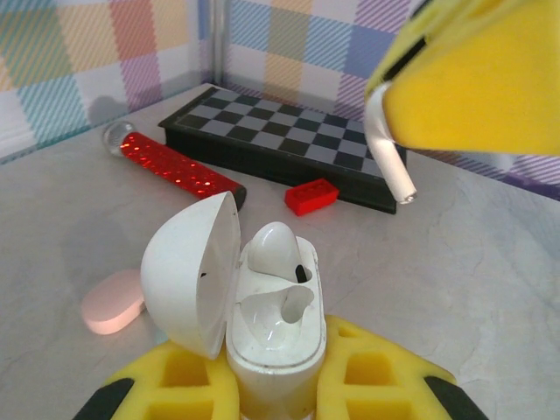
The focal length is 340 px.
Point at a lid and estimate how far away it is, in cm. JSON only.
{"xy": [191, 255], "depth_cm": 6.2}
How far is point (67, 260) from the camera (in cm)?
34.4
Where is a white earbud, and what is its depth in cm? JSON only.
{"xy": [273, 254], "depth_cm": 8.2}
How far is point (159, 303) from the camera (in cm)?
6.0
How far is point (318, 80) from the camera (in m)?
0.717
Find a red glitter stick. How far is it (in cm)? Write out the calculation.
Position in the image: (123, 140)
Edge pixels: (167, 179), (180, 154)
Size in the image = √((180 - 167)² + (179 - 154)²) = 28 px
Real size ≈ 3.6 cm
Distance = focal length · real size / size in the image = 340 · 3.6 / 28 = 43.7 cm
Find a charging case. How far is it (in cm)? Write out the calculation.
Position in the image: (205, 297)
Edge pixels: (169, 218), (318, 370)
Size in the image = √((318 - 169)² + (370 - 218)²) = 213 px
Real size ≈ 4.2 cm
Distance = focal length · real size / size in the image = 340 · 4.2 / 213 = 6.7 cm
